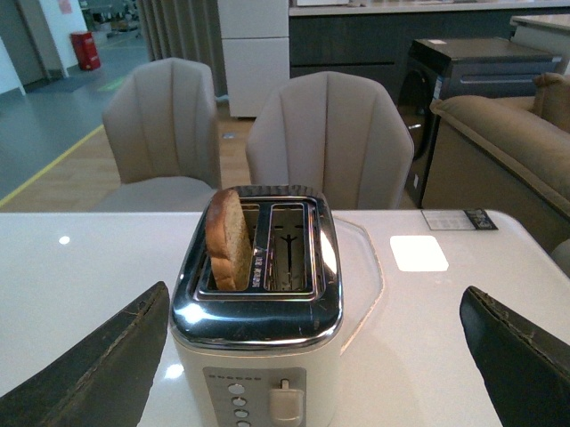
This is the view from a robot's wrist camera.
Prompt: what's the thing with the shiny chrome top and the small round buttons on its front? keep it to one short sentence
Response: it's a toaster.

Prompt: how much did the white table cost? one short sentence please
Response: i can't tell what the table cost from a photo.

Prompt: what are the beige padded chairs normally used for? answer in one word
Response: sitting

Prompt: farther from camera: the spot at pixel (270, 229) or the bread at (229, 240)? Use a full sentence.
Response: Depth comparison of the spot at pixel (270, 229) and the bread at (229, 240): the farther is the spot at pixel (270, 229).

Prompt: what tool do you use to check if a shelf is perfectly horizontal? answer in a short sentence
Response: you use a spirit level.

